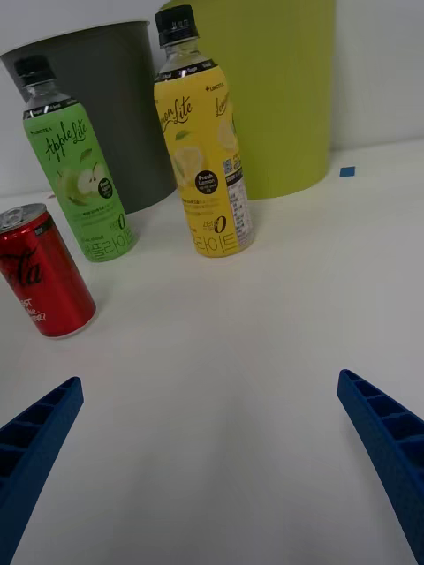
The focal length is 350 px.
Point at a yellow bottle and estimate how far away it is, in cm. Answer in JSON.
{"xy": [193, 104], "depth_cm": 27.2}
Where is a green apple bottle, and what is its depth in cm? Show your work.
Location: (61, 134)
Edge pixels: (43, 169), (98, 145)
Apparent size = sqrt((98 - 43)^2 + (169 - 145)^2) = 60 px
Real size ≈ 6.1 cm
Depth = focal length * real size / apparent size = 350 * 6.1 / 60 = 35.6 cm
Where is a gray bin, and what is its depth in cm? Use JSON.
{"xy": [115, 75], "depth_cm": 42.9}
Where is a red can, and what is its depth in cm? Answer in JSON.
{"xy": [33, 256], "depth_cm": 25.6}
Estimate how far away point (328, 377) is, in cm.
20.7
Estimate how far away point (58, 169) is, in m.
0.345
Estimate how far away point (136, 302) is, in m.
0.319
